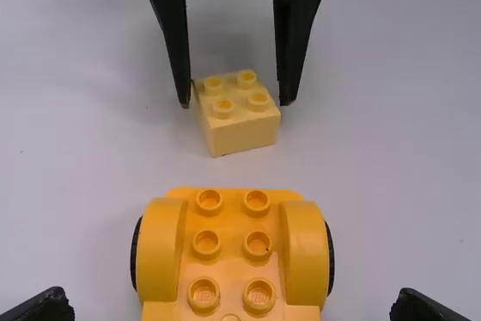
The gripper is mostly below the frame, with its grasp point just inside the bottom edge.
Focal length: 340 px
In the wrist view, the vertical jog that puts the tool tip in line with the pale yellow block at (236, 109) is 3.8 centimeters up.
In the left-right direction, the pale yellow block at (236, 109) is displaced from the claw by 0.3 centimeters to the right.
